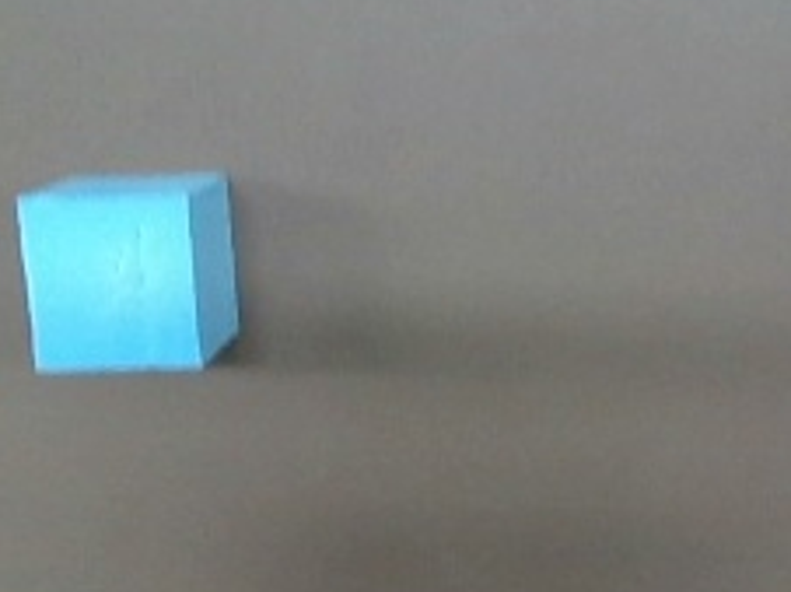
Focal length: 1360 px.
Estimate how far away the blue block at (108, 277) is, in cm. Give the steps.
Actual size ≈ 7.5 cm
Edges: (25, 284), (237, 267)
Apparent size = √((237 − 25)² + (284 − 267)²) = 213 px
Distance = focal length × actual size ÷ apparent size = 1360 × 7.5 ÷ 213 = 47.9 cm
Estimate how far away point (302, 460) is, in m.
0.529
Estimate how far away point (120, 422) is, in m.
0.527
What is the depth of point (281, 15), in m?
0.485
